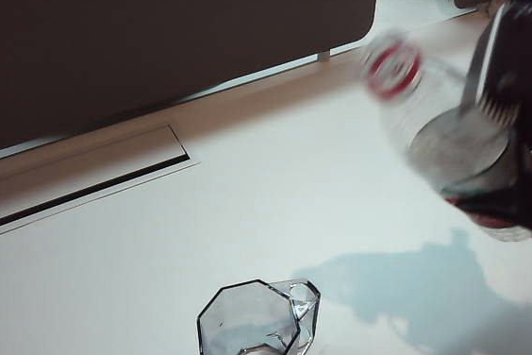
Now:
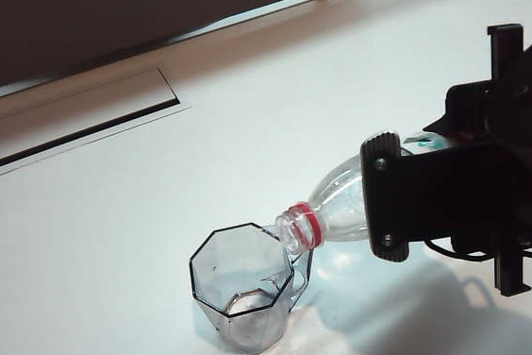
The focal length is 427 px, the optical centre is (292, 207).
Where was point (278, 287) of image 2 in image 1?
[284, 342]
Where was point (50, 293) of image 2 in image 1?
[57, 349]
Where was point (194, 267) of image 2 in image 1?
[202, 325]
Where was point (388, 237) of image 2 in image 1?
moved
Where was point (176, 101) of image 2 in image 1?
[186, 157]
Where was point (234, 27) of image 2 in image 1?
[241, 87]
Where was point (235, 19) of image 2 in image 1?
[241, 80]
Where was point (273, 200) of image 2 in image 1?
[278, 253]
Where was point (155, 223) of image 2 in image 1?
[162, 277]
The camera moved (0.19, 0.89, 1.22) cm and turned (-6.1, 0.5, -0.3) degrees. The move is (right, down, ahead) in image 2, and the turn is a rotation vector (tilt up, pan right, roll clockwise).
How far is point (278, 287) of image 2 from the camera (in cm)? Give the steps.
Same point in image 1: (284, 342)
Lens distortion: small
Corrected for the turn = (284, 342) rotated by (6.1, -0.5, 0.3) degrees = (280, 293)
Shift in y = 293 − 287 = 6 px, too small to triangulate
Estimated depth ≈ 39.6 cm
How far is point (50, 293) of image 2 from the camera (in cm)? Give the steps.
Same point in image 1: (57, 349)
Lens distortion: small
Corrected for the turn = (57, 349) rotated by (6.1, -0.5, 0.3) degrees = (58, 299)
Shift in x = 58 − 50 = 8 px, too small to triangulate
Estimated depth ≈ 42.9 cm
